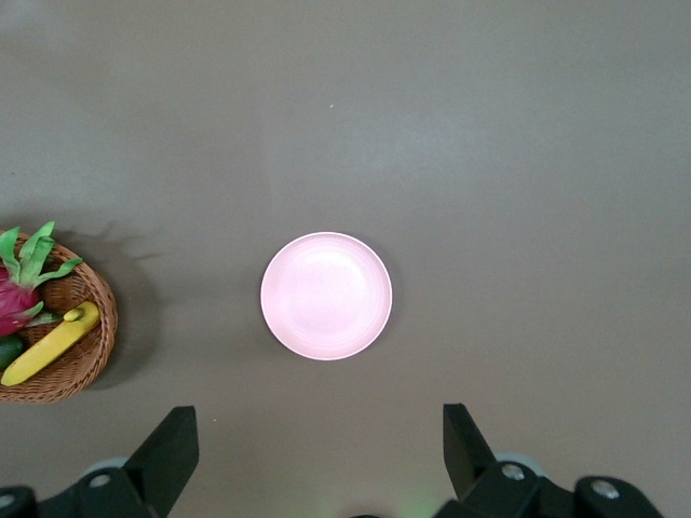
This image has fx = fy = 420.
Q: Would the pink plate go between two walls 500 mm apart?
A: Yes.
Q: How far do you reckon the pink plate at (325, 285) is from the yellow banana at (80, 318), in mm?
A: 337 mm.
